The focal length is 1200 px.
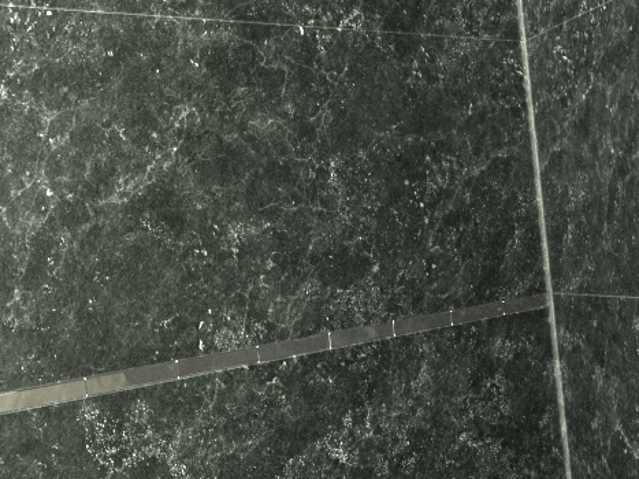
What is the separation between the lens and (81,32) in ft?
6.43

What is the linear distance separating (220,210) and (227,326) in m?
0.19

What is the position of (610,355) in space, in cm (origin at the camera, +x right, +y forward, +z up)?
(55, 229, -23)

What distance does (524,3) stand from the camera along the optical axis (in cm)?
254

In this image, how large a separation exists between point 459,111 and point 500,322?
44 cm

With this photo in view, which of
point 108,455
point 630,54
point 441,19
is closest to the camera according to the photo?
point 108,455

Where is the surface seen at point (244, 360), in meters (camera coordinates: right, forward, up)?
(-0.12, 2.09, -0.20)

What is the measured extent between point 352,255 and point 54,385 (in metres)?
0.58

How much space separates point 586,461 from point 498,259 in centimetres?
46

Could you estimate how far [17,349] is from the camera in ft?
6.14

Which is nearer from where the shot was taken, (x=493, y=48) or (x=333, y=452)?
(x=333, y=452)

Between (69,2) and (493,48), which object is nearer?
(69,2)

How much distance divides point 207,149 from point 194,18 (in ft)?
0.71

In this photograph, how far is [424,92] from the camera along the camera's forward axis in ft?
7.80

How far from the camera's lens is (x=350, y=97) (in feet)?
7.43

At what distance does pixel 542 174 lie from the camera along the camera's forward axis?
100 inches

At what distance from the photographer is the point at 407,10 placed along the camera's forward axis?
2.36 m

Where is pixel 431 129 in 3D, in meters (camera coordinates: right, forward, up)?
(0.22, 2.38, 0.22)

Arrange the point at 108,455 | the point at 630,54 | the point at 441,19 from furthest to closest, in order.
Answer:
the point at 441,19 → the point at 630,54 → the point at 108,455

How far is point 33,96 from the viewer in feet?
6.26

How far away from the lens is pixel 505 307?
2.48 meters

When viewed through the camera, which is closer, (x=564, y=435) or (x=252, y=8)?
(x=252, y=8)

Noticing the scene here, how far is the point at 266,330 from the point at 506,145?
0.70 meters
